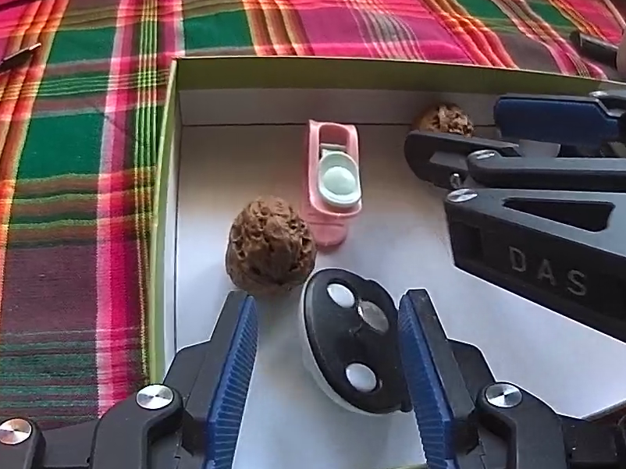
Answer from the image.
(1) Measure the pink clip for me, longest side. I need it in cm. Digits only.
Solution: 4.5
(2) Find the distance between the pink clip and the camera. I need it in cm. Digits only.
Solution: 15.6
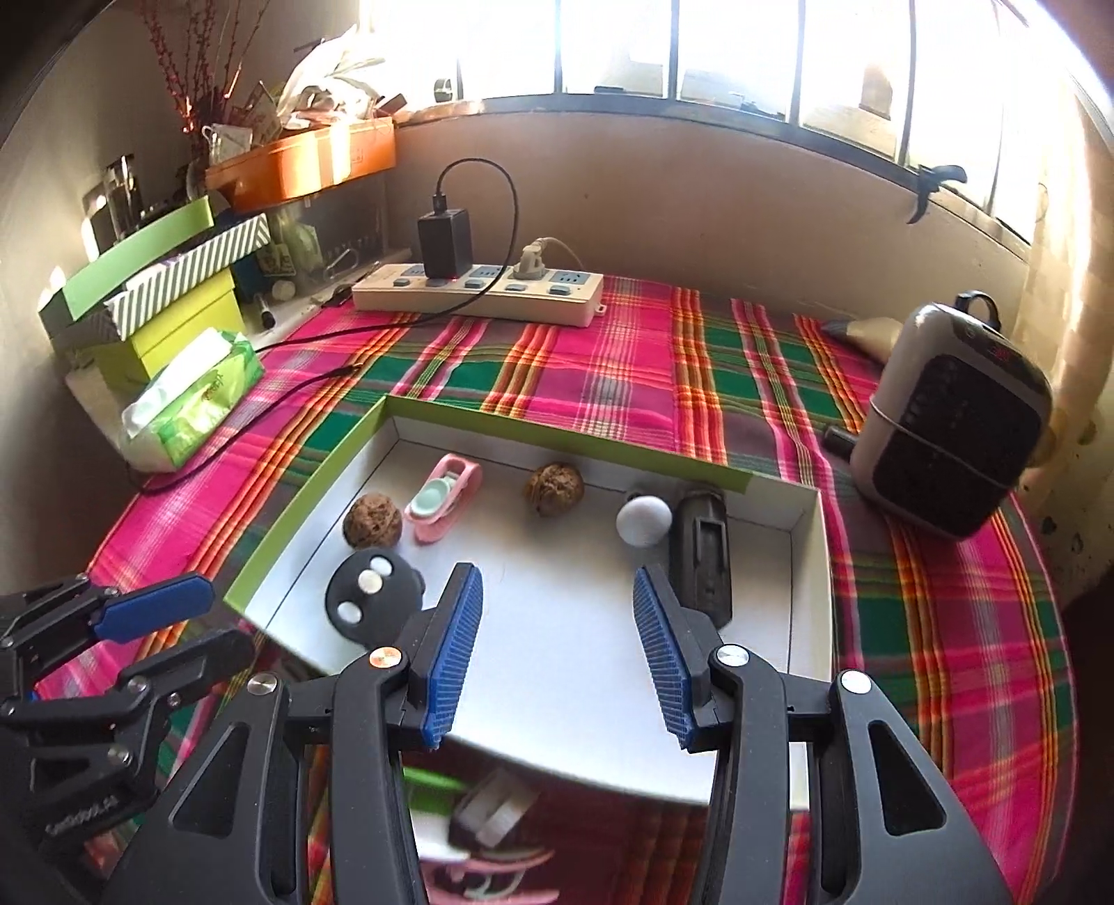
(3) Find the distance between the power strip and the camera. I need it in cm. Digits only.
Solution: 34.2
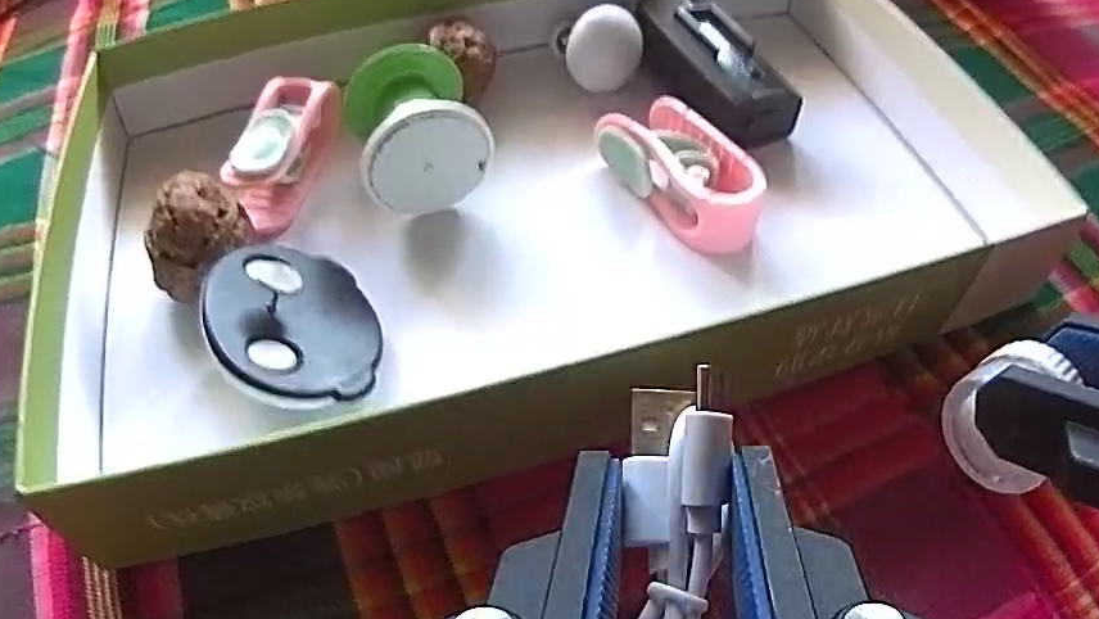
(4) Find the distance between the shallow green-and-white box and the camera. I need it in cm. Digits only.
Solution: 21.8
